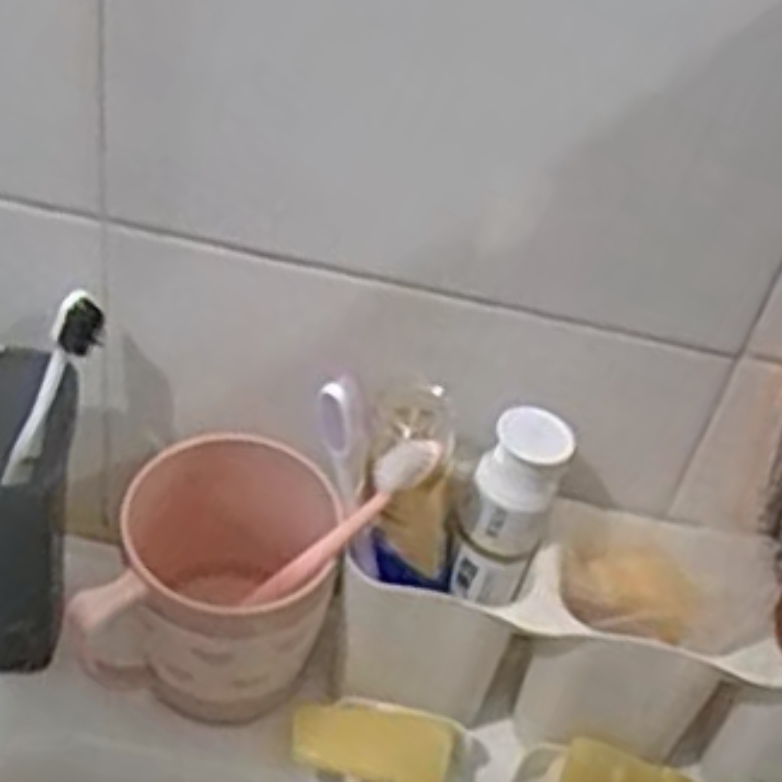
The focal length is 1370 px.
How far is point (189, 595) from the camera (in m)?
0.55
